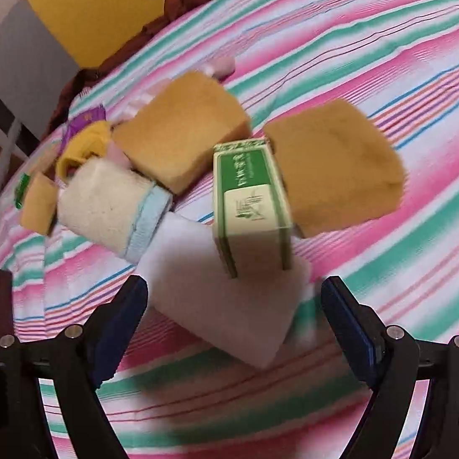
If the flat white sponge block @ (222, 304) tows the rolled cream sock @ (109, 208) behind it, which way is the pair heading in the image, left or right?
Right.
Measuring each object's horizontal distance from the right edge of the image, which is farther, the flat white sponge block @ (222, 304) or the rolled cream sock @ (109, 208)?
The rolled cream sock.
